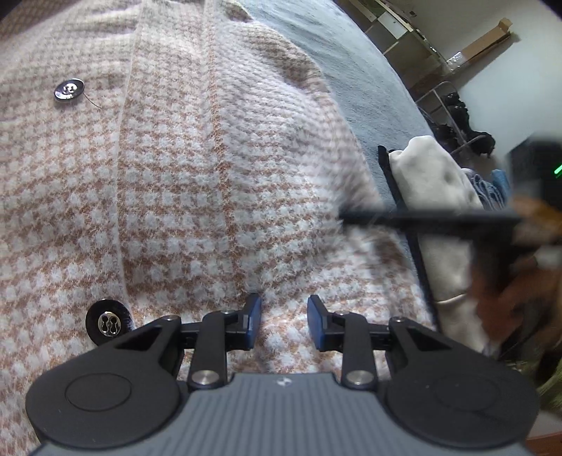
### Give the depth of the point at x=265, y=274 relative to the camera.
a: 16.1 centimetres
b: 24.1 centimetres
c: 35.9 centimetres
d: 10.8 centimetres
a

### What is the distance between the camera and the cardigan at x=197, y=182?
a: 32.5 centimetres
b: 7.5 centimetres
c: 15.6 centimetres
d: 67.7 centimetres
c

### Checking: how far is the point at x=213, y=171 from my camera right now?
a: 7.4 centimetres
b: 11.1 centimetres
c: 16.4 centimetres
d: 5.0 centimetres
c

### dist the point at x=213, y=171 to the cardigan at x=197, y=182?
1.5 centimetres

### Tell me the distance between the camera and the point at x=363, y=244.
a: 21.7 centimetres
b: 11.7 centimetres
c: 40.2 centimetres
a

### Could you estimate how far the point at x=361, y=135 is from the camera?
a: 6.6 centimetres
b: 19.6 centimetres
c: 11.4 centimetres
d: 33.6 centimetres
d

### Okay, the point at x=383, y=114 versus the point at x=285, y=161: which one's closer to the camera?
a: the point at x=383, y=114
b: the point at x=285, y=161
b

